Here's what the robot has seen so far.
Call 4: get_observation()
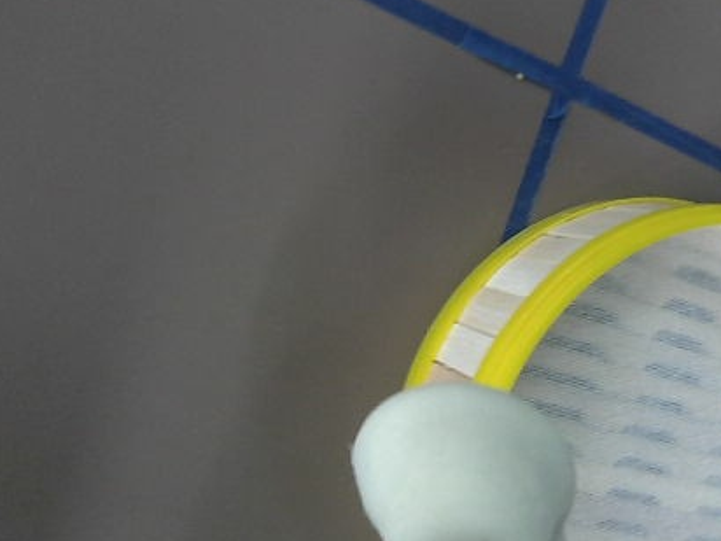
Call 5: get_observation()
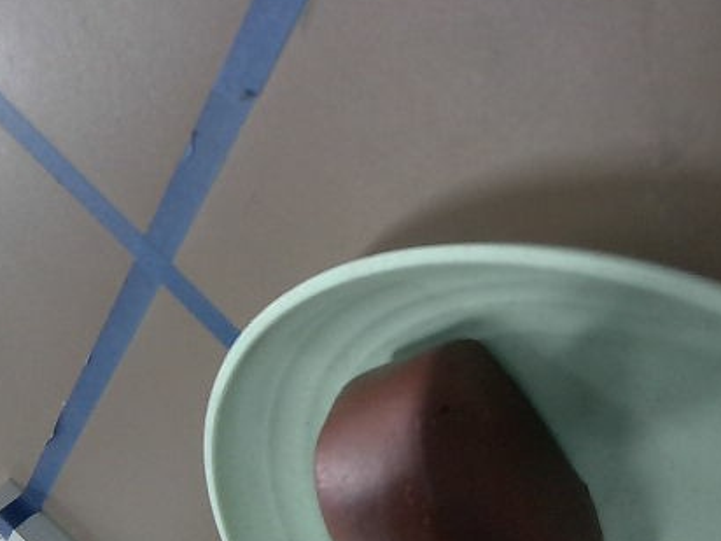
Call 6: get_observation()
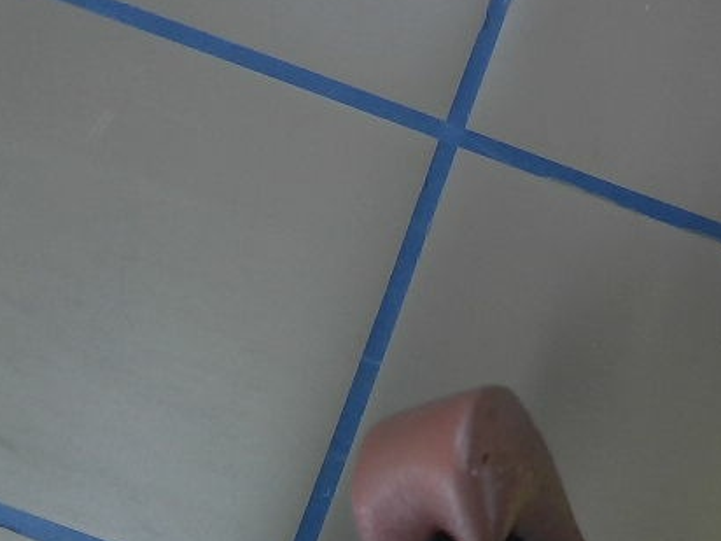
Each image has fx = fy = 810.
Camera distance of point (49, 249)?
Depth: 39.0 centimeters.

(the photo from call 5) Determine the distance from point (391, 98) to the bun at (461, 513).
The distance is about 7.8 centimeters.

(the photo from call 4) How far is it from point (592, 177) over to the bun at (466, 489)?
approx 23.3 centimeters

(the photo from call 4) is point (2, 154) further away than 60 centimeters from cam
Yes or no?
no

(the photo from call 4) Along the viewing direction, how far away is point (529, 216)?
That's 34.2 centimeters.

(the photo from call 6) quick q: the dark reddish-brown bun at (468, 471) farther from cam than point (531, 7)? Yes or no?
no

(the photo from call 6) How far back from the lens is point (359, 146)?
Close to 39.5 centimeters.

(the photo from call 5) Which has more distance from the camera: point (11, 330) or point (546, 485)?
Point (11, 330) is farther.

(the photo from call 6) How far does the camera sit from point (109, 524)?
I'd say 37.3 centimeters.

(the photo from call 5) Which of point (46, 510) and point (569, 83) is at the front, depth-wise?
Point (569, 83) is closer to the camera.

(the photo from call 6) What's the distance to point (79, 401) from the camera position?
I'd estimate 38.1 centimeters.

